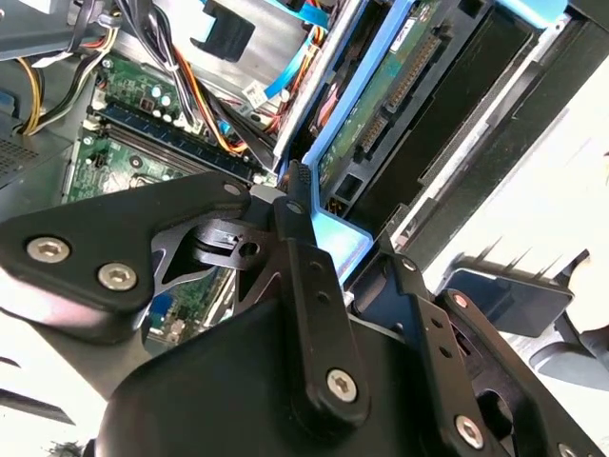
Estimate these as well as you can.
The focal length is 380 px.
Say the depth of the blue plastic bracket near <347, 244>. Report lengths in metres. 0.130
